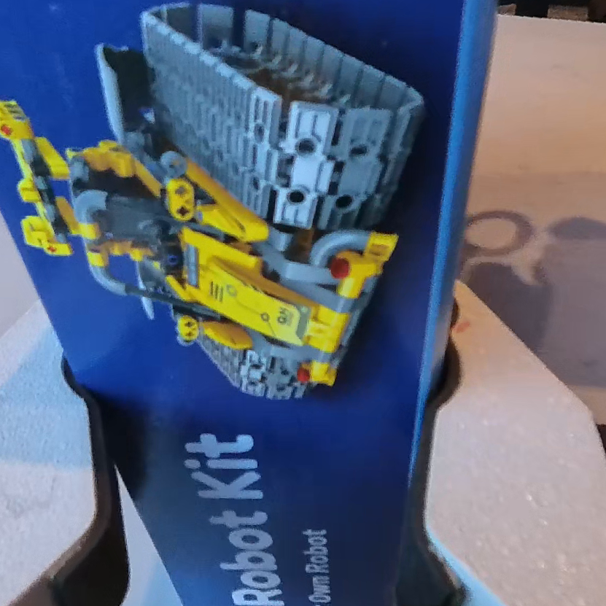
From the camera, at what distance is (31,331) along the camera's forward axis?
10.5 cm

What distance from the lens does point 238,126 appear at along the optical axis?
0.208 ft

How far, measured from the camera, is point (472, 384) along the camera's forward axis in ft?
0.319

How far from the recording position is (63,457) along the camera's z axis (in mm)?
79

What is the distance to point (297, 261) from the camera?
74 mm

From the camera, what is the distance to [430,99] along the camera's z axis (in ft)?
0.205
